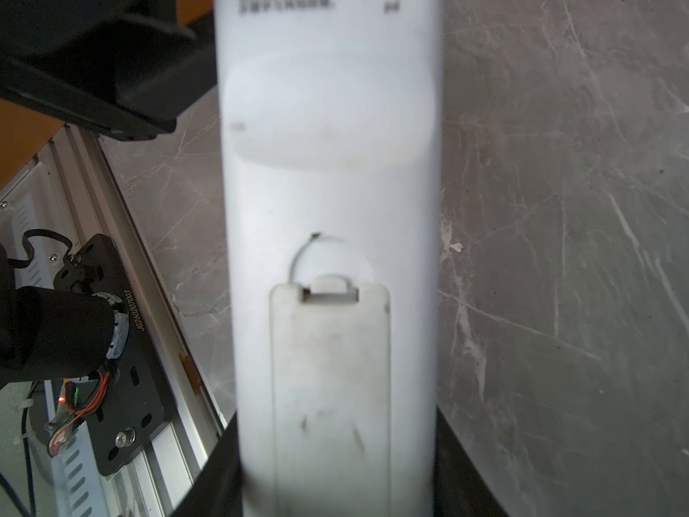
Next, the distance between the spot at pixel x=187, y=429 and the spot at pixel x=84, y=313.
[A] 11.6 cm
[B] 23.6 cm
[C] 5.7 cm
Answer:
A
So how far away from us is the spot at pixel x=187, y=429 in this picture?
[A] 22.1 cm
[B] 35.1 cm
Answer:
A
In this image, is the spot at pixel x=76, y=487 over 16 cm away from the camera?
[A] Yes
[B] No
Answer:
A
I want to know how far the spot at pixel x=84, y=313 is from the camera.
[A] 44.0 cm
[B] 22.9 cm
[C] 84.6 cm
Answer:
B
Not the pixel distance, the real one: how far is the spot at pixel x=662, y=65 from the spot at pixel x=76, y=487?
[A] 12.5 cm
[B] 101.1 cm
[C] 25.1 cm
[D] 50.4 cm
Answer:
D
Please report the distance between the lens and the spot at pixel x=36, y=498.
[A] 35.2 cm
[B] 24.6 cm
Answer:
B
